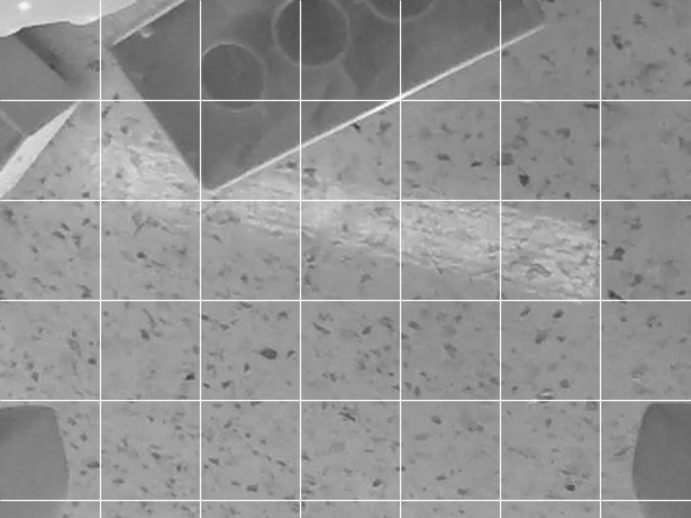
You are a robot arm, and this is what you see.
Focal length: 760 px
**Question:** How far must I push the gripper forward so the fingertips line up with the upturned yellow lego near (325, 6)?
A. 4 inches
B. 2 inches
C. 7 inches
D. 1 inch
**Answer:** B.

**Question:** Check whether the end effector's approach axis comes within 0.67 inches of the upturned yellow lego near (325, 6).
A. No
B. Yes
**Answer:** A.

